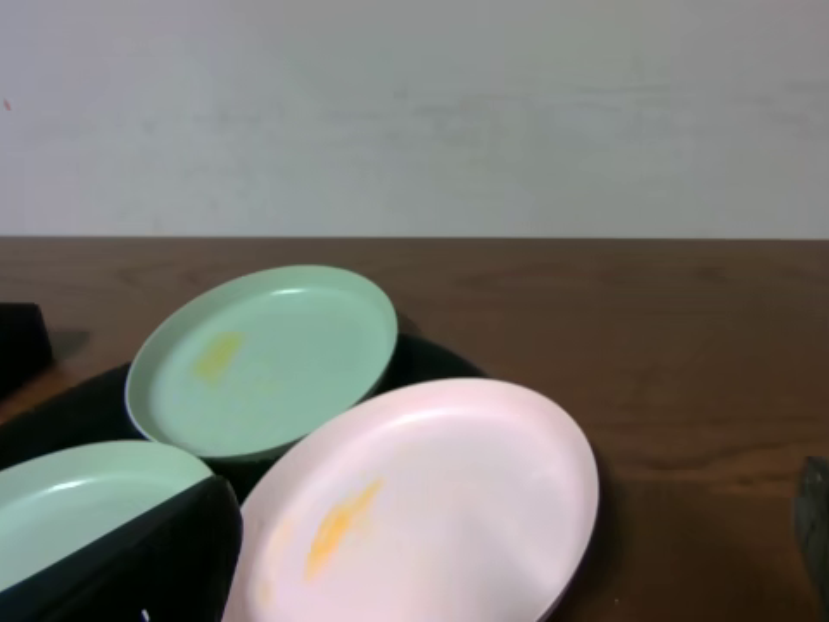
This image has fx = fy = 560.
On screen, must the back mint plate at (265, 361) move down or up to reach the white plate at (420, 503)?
Down
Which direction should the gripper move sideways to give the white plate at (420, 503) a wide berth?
Right
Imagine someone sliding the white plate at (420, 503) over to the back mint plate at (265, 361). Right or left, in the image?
Left
